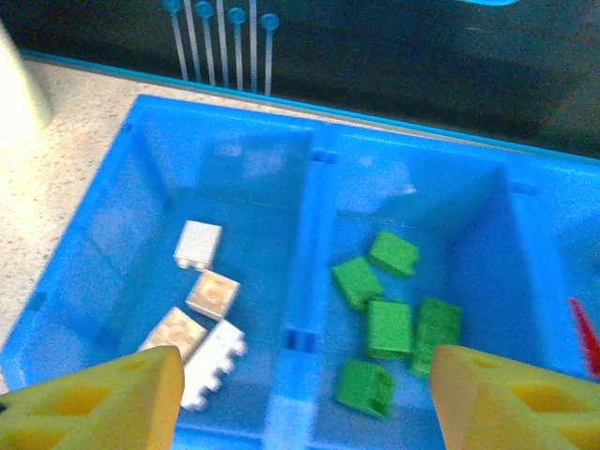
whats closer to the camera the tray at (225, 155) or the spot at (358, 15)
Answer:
The tray at (225, 155)
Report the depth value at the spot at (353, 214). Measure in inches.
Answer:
14.4in
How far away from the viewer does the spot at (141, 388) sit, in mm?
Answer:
71mm
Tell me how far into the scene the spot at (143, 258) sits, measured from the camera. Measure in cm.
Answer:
32.3cm
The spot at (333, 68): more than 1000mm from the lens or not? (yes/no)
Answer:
No
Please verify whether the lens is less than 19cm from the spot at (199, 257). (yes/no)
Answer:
No
